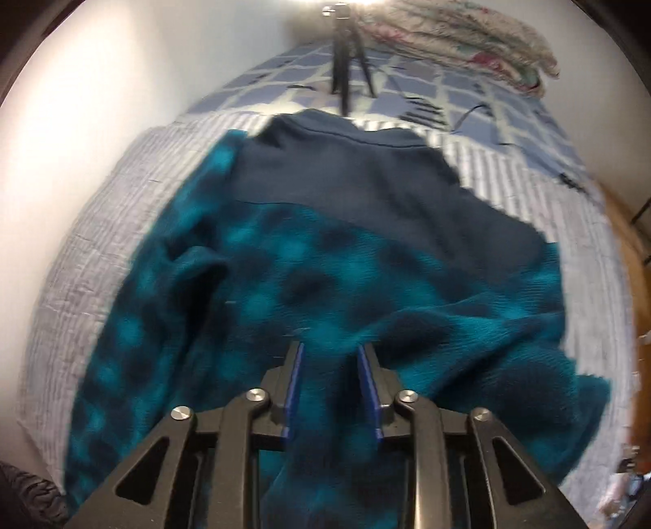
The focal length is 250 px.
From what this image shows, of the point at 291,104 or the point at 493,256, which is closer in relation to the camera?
the point at 493,256

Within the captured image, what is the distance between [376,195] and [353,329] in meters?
0.129

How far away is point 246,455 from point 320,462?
0.106 m

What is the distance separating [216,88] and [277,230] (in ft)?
2.191

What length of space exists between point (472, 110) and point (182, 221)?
1.809 ft

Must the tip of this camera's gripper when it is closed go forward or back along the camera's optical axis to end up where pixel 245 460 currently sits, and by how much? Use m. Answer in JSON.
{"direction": "back", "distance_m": 0.079}

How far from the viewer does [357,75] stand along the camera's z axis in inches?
16.78

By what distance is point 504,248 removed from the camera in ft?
0.609

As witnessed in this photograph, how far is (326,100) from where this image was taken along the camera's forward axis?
0.366m

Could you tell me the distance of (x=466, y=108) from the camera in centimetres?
36.4

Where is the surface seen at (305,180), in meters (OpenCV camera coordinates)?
(-0.019, -0.101, 0.241)

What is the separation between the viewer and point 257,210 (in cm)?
22.9

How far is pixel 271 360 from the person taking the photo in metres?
0.165

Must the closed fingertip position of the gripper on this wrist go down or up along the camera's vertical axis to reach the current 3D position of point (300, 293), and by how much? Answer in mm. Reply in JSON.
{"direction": "up", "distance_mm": 27}

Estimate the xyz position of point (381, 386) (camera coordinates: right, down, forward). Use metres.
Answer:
(0.021, 0.039, 0.084)

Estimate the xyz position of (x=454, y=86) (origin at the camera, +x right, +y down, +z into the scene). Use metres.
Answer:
(0.328, -0.487, 0.425)

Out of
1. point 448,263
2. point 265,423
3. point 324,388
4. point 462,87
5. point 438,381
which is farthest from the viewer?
point 462,87

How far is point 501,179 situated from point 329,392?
315 mm

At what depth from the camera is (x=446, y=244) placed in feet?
0.642

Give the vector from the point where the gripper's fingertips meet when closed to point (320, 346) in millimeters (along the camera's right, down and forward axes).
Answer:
(-4, 8, 37)

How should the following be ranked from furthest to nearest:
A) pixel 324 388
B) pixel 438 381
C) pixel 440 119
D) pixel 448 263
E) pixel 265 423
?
pixel 440 119 > pixel 448 263 > pixel 324 388 > pixel 438 381 > pixel 265 423

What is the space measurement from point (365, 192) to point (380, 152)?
58mm

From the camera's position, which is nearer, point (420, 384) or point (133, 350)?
point (420, 384)

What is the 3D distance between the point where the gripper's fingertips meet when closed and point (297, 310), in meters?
0.057

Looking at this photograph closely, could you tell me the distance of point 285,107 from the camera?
36.6 centimetres

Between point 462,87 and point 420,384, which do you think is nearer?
point 420,384

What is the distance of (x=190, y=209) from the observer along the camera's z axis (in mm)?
195
